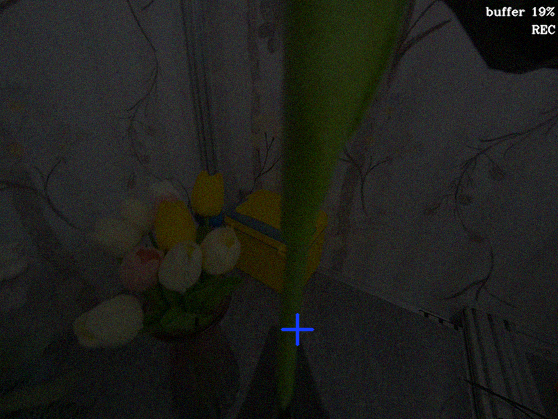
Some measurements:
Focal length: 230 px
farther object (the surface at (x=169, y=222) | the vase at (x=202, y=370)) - The vase at (x=202, y=370).
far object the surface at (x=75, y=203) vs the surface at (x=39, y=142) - The surface at (x=75, y=203).
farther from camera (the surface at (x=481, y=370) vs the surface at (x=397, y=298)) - The surface at (x=397, y=298).
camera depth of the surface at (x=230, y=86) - 582mm.
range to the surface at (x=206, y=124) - 639mm.
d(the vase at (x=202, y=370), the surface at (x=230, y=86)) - 557mm.
